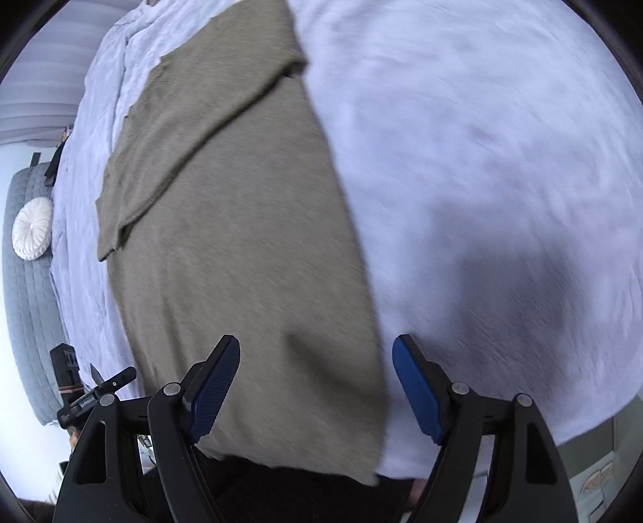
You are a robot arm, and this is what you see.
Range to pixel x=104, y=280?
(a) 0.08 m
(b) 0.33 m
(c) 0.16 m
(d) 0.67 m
(b) 0.33 m
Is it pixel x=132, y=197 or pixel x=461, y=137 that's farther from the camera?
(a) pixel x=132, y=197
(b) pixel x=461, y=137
(a) pixel x=132, y=197
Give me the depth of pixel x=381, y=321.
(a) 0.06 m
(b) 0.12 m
(b) 0.12 m
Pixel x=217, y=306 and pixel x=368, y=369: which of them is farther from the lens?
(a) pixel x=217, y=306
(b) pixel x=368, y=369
(a) pixel x=217, y=306
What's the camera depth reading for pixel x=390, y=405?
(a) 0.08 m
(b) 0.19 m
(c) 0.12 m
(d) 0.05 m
(c) 0.12 m
